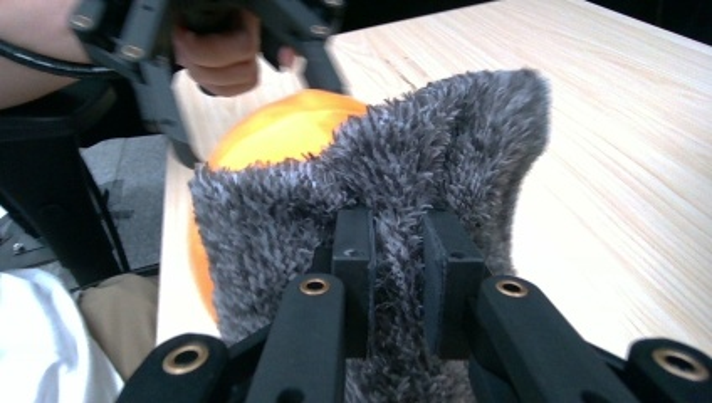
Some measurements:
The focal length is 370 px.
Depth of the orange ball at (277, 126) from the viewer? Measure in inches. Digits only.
5.8

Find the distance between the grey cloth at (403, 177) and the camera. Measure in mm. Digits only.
95

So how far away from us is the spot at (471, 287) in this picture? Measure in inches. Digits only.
3.0

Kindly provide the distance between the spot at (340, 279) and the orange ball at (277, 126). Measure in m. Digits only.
0.091

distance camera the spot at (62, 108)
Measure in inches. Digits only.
13.2

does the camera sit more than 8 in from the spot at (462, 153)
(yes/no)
no

